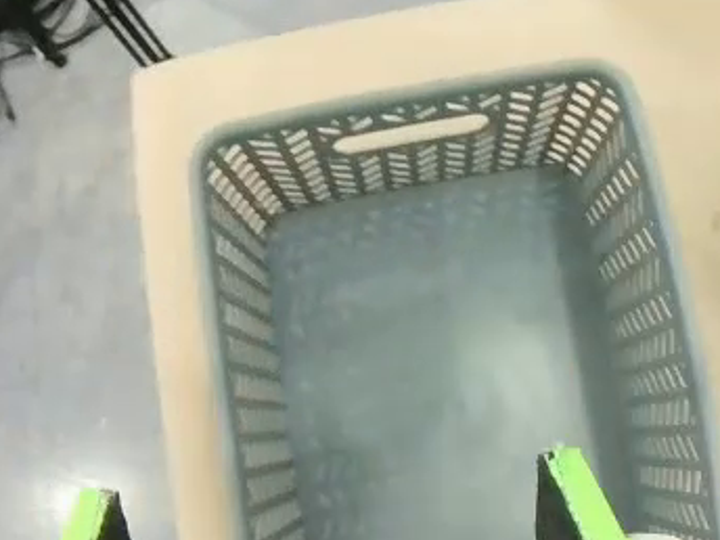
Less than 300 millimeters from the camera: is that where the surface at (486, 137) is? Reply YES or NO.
NO.
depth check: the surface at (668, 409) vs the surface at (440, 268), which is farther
It's the surface at (440, 268).
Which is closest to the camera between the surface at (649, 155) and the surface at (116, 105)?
The surface at (649, 155), I think.
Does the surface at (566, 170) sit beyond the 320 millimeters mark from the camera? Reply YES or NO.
YES.
